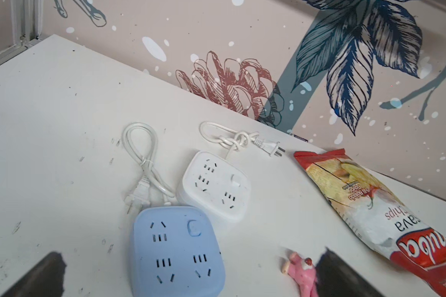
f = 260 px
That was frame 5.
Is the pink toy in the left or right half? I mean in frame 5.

right

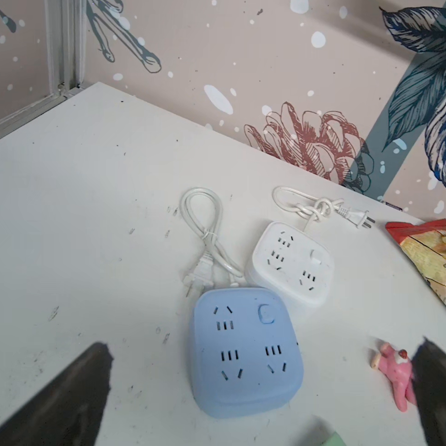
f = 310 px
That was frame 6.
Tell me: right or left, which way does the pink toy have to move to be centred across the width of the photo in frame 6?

left

